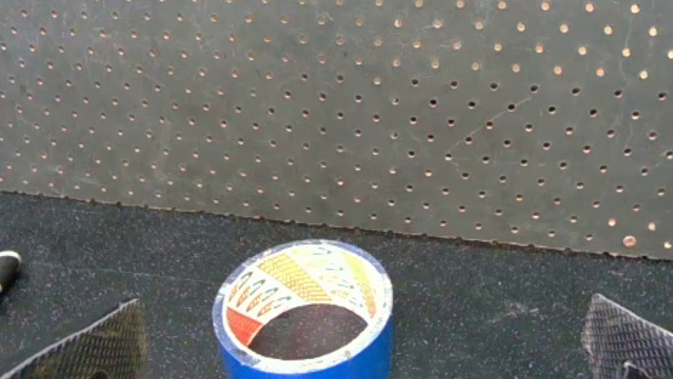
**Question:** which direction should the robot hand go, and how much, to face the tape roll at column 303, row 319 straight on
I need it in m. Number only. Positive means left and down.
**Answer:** [0.041, 0.150]

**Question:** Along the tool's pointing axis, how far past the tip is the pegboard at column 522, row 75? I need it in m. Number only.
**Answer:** 0.215

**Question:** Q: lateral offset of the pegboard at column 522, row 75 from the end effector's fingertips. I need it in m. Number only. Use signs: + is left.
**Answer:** -0.095

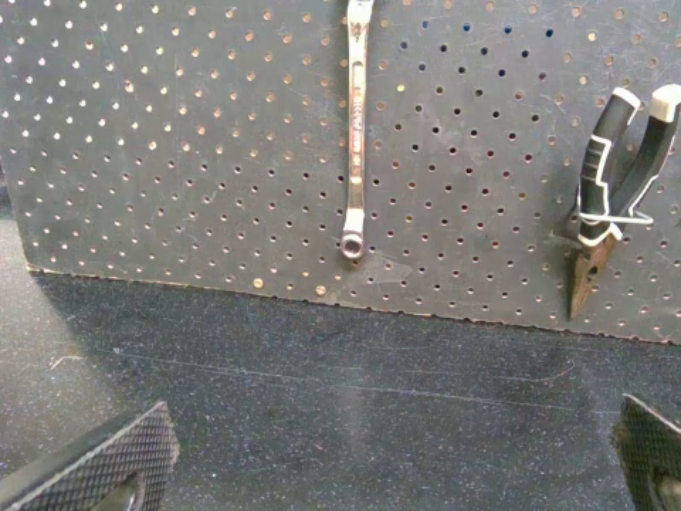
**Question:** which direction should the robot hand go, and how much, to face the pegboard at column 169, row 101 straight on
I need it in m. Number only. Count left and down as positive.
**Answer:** [0.173, -0.027]

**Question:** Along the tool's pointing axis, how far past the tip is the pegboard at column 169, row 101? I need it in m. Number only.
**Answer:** 0.264

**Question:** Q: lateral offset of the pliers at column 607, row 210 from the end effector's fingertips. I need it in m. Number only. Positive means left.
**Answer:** -0.126

